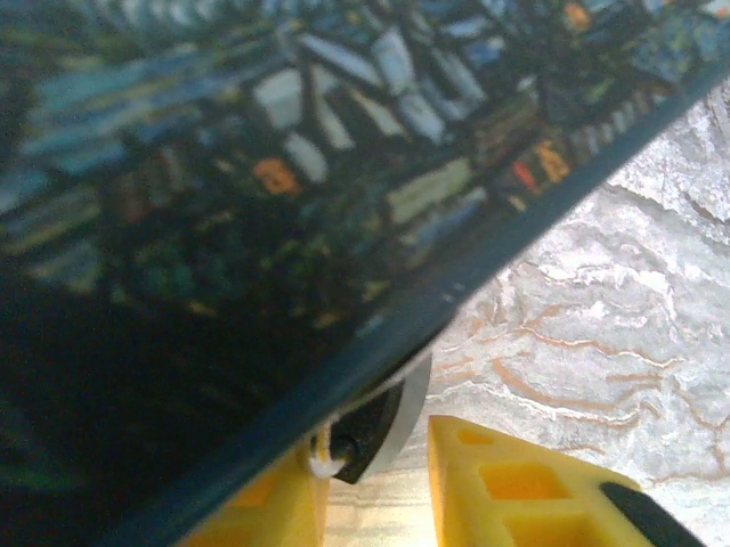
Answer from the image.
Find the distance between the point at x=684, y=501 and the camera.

13.3cm

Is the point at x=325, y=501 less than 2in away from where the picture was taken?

no

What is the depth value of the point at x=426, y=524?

10.6cm

